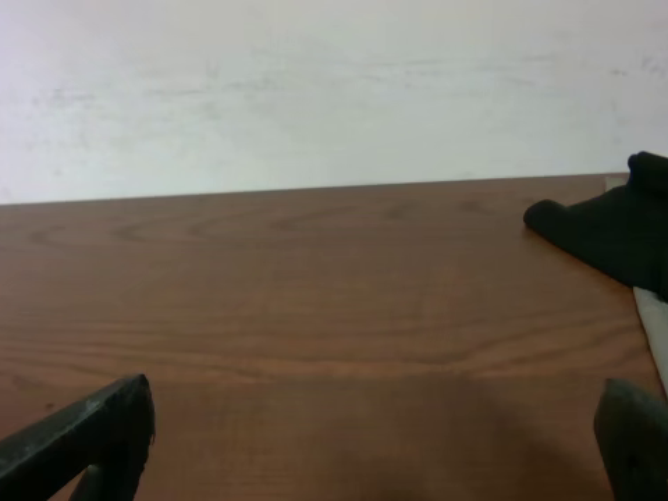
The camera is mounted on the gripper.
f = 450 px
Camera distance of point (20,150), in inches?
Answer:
25.8 inches
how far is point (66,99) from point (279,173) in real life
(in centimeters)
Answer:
28.5 centimeters
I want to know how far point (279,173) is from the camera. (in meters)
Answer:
0.624 meters
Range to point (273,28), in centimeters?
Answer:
53.2 centimeters
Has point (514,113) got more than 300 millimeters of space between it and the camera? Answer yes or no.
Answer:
yes
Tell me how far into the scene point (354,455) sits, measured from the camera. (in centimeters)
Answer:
27.1 centimeters
